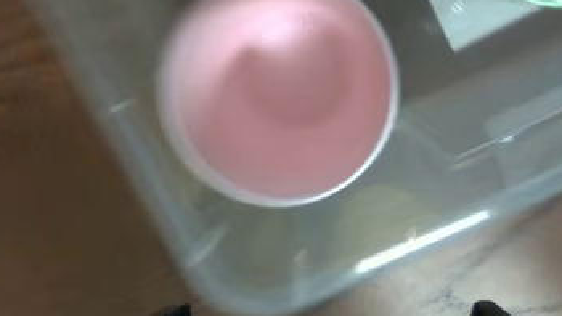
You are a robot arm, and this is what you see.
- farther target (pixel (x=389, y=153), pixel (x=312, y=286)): pixel (x=389, y=153)
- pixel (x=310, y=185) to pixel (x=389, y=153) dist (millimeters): 136
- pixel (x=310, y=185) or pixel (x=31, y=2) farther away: pixel (x=31, y=2)
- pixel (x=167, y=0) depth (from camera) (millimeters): 296
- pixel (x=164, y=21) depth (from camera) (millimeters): 299
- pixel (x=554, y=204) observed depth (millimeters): 298
